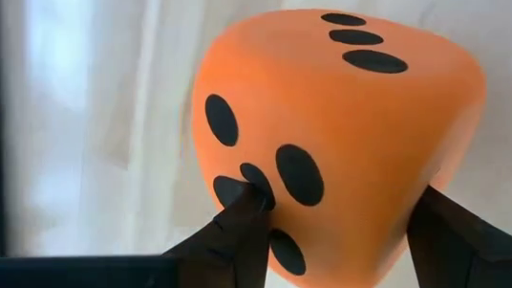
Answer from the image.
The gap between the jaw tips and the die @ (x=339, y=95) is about 4.8 centimeters.
